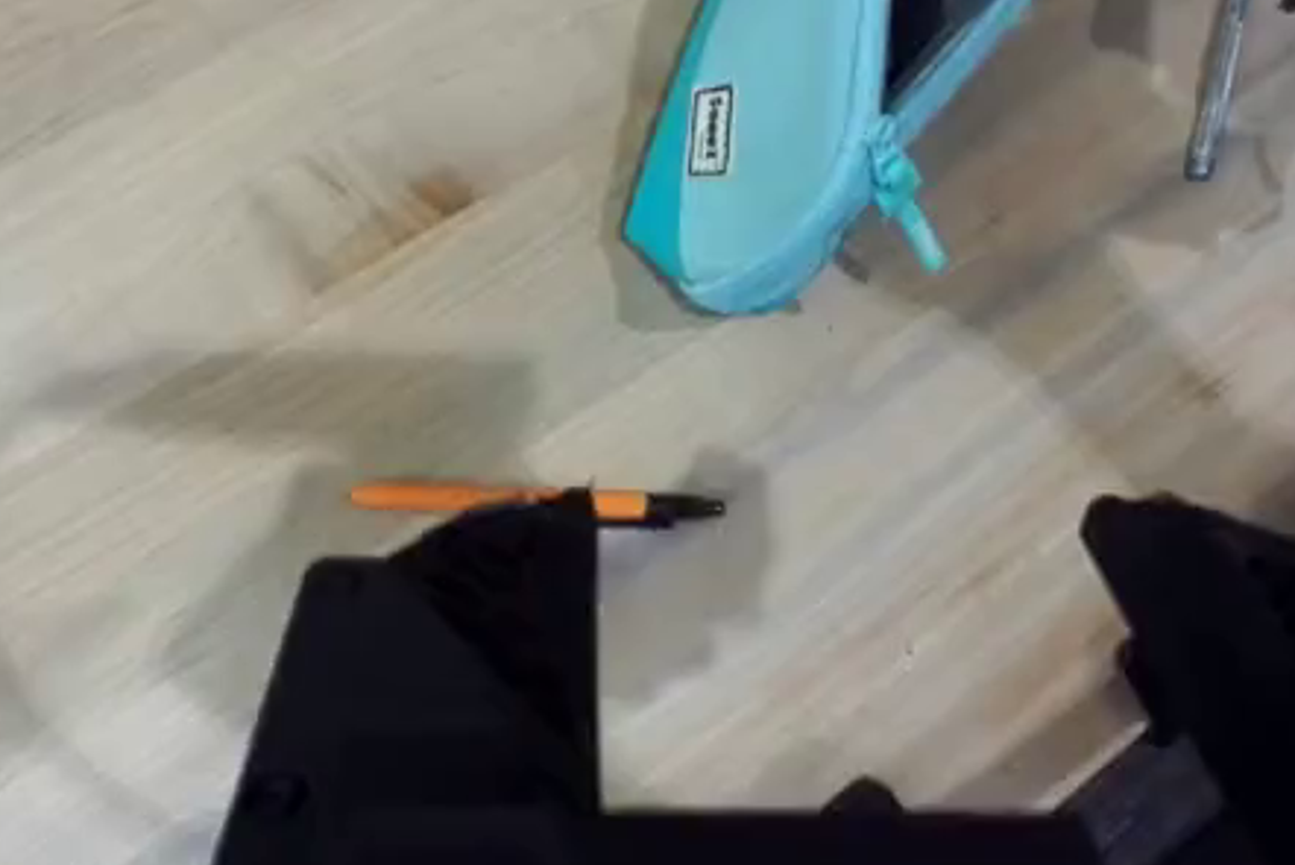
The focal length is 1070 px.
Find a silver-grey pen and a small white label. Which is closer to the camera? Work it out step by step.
Silver-grey pen: pixel (1217, 65), depth ≈ 50.6 cm
Small white label: pixel (710, 148), depth ≈ 39.3 cm
Compare the depths: 39.3 < 50.6
Closer: small white label
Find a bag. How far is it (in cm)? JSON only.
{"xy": [789, 124], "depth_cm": 37.0}
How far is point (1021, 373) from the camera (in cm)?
47.9
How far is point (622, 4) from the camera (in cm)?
43.1
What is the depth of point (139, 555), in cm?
38.1
